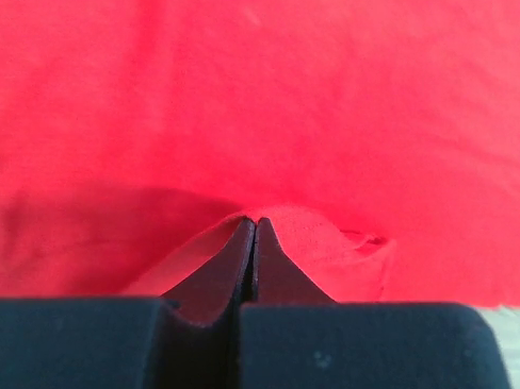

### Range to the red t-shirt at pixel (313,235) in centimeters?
23.6 centimeters.

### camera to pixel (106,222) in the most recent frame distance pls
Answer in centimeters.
18.9 centimeters.

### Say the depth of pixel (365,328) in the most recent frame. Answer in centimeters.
3.2 centimeters.

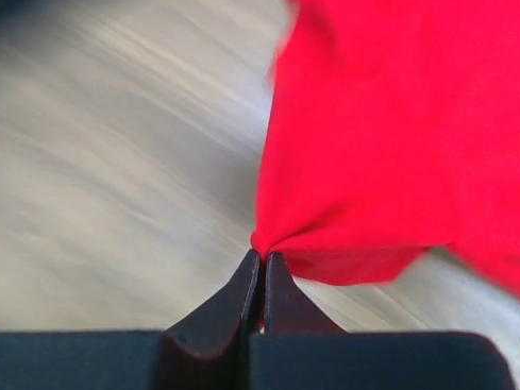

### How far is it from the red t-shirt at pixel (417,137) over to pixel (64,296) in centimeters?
30.9 centimeters.

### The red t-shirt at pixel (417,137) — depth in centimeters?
26.6 centimeters.

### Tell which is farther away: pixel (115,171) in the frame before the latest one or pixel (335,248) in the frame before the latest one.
Pixel (335,248) in the frame before the latest one.

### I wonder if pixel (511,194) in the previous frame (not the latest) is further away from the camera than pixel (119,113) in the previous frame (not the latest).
Yes.

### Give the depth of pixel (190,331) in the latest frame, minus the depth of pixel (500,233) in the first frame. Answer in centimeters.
-25.0 centimeters.

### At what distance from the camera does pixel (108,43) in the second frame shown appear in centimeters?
36.3 centimeters.

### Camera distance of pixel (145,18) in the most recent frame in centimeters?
35.4 centimeters.

